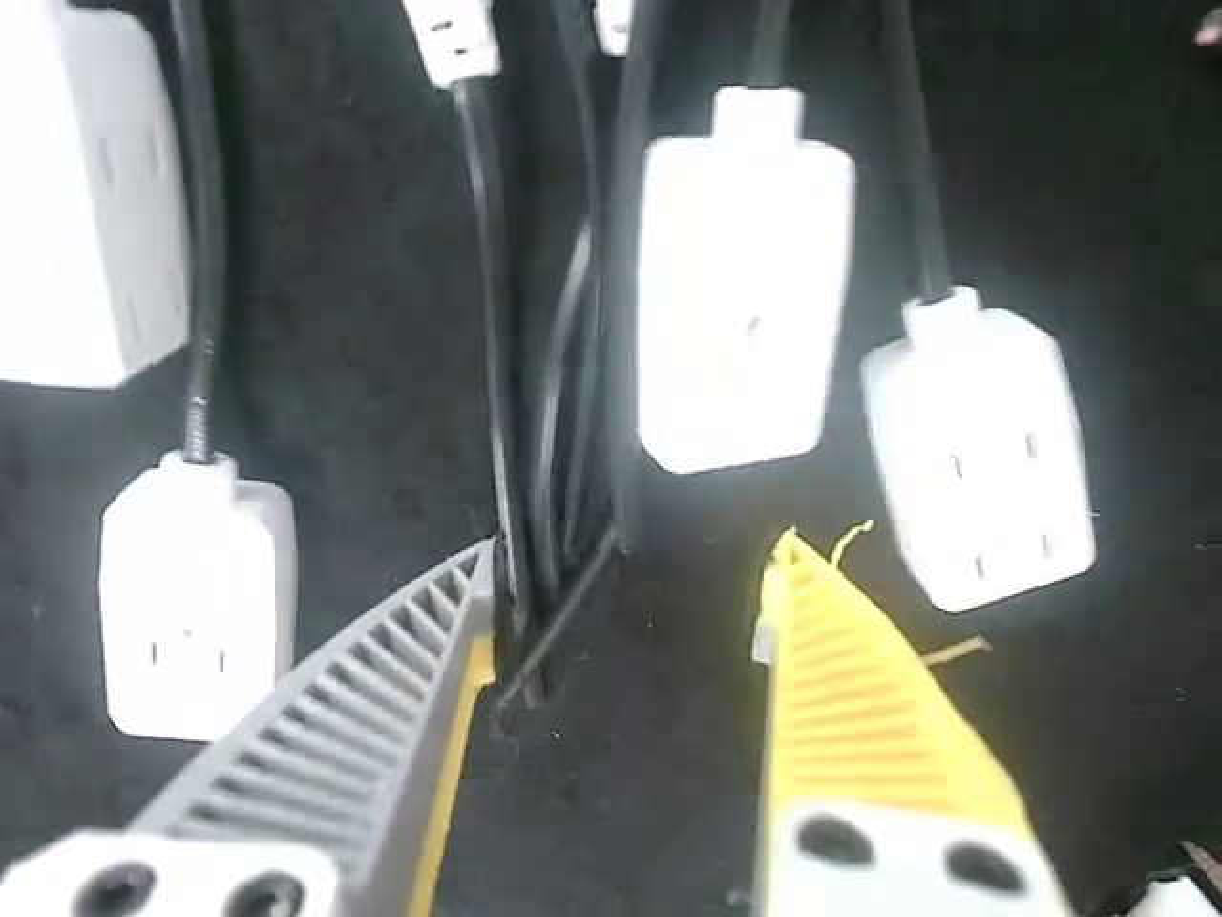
Input: How long is the white outlet socket at (x=745, y=287)? Use cm.
Output: 5.6
Input: For this image, determine the depth of the two-prong plug at (x=453, y=35). Use cm.
Output: 12.5
Input: Ignore everything else; how wide is the white outlet socket at (x=745, y=287)? Use cm.
Output: 3.1
Input: Estimate depth: the white outlet socket at (x=745, y=287). Use cm.
Output: 12.7
